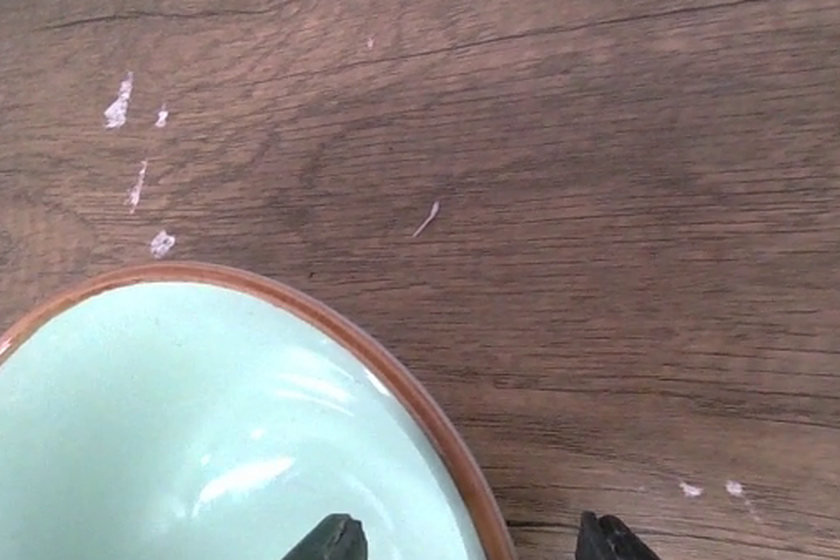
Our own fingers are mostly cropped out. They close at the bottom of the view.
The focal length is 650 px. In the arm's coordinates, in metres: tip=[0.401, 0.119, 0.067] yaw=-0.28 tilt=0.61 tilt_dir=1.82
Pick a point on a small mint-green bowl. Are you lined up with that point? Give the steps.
Small mint-green bowl: at (173, 419)
Spot straight below the gripper: (548, 492)
Offset right in the picture ≈ -0.073 m
Offset up in the picture ≈ 0.016 m
Picture right, in the arm's axes = (cos(yaw), sin(yaw)) = (cos(-0.28), sin(-0.28)) = (0.961, -0.276)
Picture up, in the arm's axes = (-sin(yaw), cos(yaw)) = (0.276, 0.961)
Move = offset right * picture right + offset up * picture up = -0.073 * (0.961, -0.276) + 0.016 * (0.276, 0.961) = (-0.066, 0.036) m
Goal = tip + move = (0.401, 0.119) + (-0.066, 0.036) = (0.335, 0.155) m
Length of the move = sqrt((-0.066)^2 + 0.036^2) = 0.075 m
Lined up (within 0.02 m)? 0.075 >= 0.02, so no
